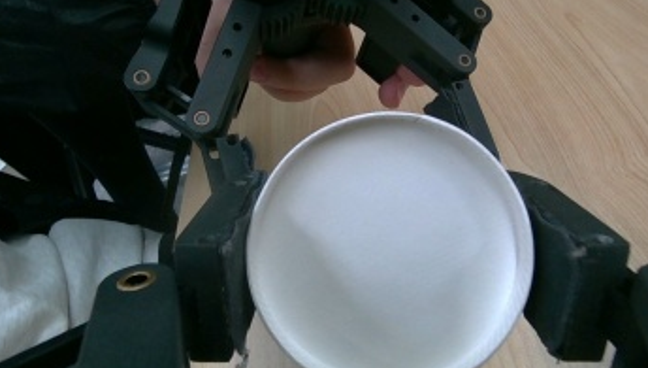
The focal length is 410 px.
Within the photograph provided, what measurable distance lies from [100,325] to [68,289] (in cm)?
28.9

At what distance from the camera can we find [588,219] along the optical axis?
73 mm

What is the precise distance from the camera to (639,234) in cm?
20.4

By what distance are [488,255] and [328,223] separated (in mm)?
31

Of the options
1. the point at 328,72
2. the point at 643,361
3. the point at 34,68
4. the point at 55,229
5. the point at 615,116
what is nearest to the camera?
the point at 643,361

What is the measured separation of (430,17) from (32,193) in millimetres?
369

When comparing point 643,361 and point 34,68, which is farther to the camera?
point 34,68

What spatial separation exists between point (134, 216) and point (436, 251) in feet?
1.362

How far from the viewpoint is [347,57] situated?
7.81 inches

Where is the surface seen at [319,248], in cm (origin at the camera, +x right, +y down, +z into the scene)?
(-0.1, 1.2, 8.0)

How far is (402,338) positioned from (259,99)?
349 mm

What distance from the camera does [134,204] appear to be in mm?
485

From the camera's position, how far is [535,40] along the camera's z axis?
32.3 centimetres

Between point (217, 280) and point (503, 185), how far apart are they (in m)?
0.055

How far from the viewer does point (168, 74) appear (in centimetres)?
13.5

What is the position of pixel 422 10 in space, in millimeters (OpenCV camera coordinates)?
(39, -69, 159)

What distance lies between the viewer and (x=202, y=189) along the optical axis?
0.344m

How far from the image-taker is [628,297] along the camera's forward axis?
6.5 centimetres

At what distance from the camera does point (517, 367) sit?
0.187 meters

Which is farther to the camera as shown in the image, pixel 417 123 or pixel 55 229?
pixel 55 229

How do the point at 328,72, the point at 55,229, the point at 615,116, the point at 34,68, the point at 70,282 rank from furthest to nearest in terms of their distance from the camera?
1. the point at 55,229
2. the point at 70,282
3. the point at 34,68
4. the point at 615,116
5. the point at 328,72

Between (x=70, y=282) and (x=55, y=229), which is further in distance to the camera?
(x=55, y=229)

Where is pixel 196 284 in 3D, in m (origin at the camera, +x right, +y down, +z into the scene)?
(-0.021, 0.017, 0.070)
